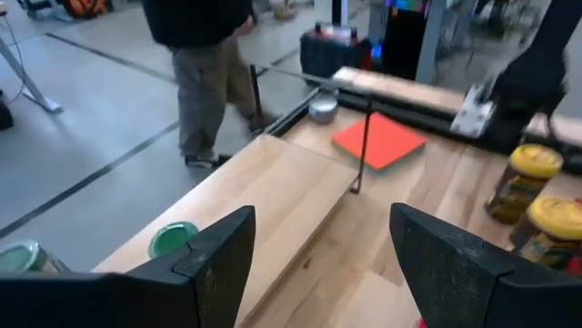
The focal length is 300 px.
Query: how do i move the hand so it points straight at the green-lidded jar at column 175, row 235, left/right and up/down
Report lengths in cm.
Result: Jog 11.6 centimeters to the left and 9.2 centimeters down.
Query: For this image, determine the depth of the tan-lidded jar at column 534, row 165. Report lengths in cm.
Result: Its depth is about 35.5 centimeters.
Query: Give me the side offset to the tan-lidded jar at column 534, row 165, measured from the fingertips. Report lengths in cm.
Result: That's 28.3 centimeters to the right.
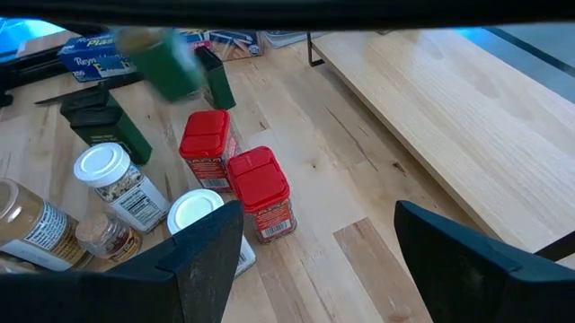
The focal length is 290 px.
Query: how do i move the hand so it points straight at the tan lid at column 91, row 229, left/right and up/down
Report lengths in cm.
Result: Jog 20.5 centimeters to the left and 10.1 centimeters down.
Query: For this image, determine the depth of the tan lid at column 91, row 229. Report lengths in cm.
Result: Its depth is about 27.7 centimeters.
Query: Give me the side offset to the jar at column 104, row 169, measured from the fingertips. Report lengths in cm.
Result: That's 18.0 centimeters to the left.
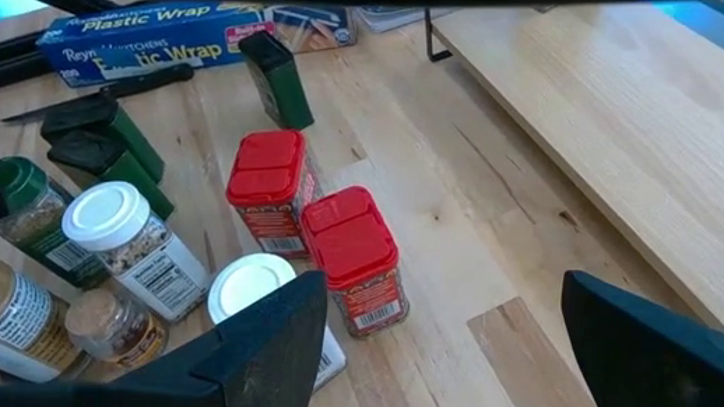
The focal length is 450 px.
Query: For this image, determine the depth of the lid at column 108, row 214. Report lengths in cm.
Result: Its depth is about 26.2 centimeters.
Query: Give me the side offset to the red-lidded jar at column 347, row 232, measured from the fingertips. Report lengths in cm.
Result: That's 4.5 centimeters to the left.
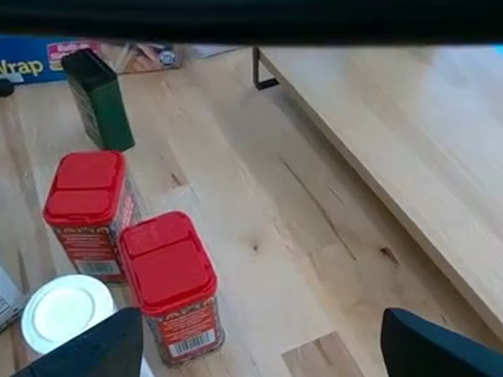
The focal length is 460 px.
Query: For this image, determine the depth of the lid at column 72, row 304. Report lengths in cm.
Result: Its depth is about 22.2 centimeters.
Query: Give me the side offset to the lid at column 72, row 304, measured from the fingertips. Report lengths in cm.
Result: That's 8.3 centimeters to the left.
